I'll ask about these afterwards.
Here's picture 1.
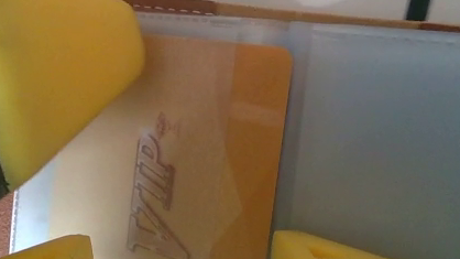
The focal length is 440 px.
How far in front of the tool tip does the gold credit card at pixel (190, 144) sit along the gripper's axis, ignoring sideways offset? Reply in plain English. Close to 21 millimeters.
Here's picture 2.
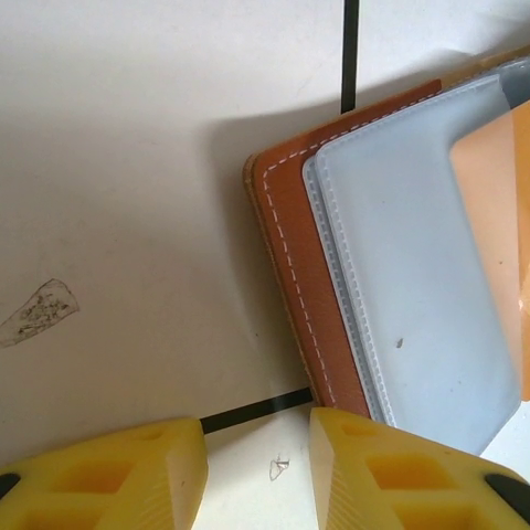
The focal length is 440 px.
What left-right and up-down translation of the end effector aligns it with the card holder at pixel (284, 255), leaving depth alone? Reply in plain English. Shift 6 millimeters to the right and 39 millimeters up.
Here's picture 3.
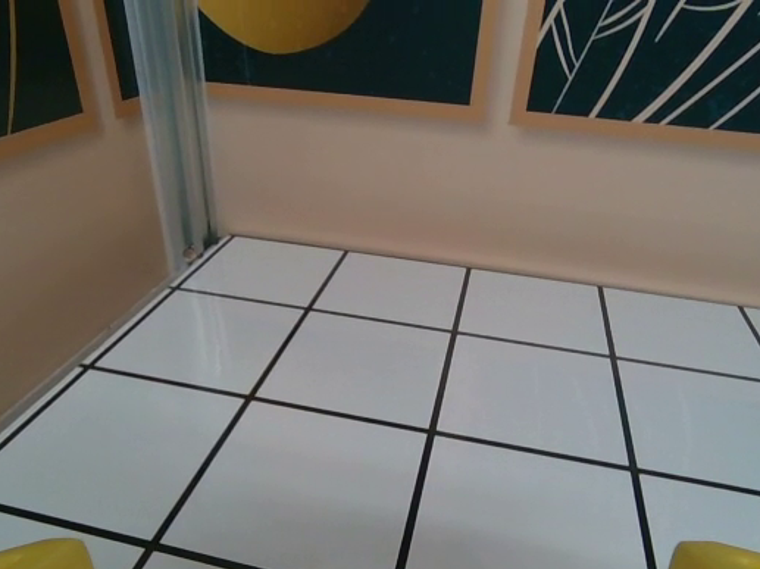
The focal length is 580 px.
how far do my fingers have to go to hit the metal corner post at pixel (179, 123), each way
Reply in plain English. That's 156 millimeters to the left, 33 millimeters up and 421 millimeters forward.
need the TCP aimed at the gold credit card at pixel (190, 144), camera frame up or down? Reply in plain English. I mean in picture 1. Up, in the camera frame.
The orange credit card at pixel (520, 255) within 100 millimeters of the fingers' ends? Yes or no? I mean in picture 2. Yes.
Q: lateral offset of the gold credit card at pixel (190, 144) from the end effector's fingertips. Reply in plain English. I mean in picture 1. Something like 2 millimeters to the right.
